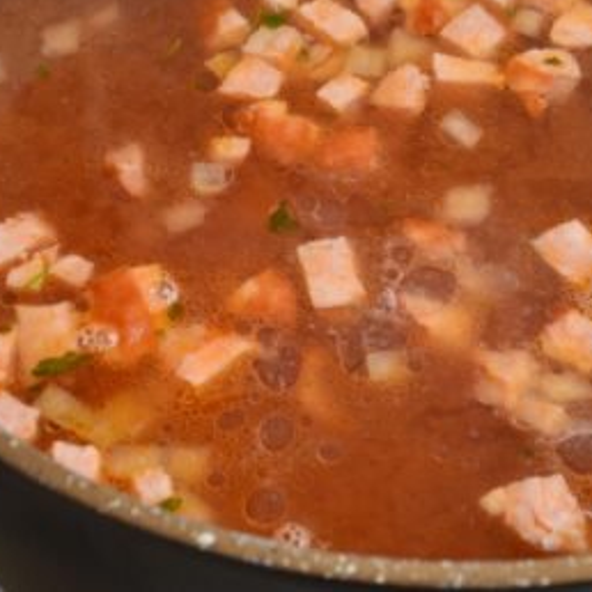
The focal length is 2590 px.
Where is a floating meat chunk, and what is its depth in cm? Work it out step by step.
Pixel: (540, 512)
Edges: (489, 492), (586, 535)
Size in pixels = sqrt((586 - 489)**2 + (535 - 492)**2) = 106 px
Actual size ~ 1.9 cm
Depth = focal length * actual size / size in pixels = 2590 * 1.9 / 106 = 46.4 cm
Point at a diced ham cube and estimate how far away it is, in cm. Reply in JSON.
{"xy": [5, 242], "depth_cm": 52.0}
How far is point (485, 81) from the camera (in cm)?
55.0
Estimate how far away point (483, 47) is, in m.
0.56
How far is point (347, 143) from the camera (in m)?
0.54
